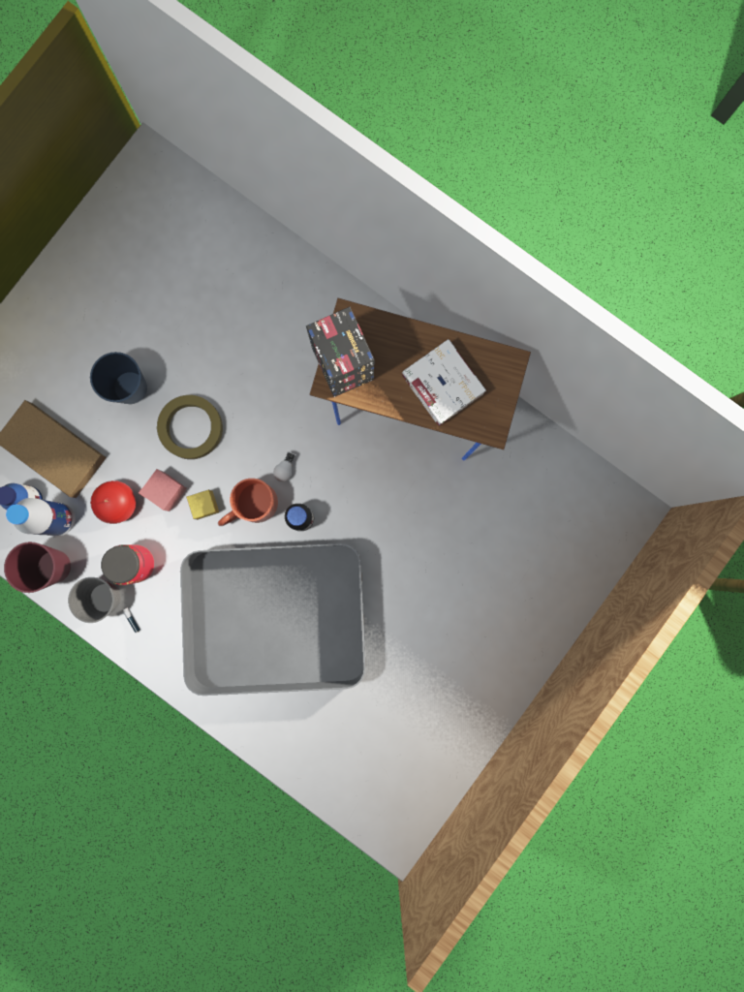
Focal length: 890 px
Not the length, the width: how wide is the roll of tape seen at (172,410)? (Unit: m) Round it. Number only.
0.1

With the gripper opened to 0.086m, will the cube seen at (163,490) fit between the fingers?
Yes

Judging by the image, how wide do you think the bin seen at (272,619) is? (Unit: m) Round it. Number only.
0.3

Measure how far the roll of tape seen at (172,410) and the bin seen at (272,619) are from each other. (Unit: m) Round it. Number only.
0.4

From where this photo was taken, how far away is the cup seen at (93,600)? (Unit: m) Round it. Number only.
1.5

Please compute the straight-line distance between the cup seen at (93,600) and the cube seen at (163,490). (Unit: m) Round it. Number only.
0.2

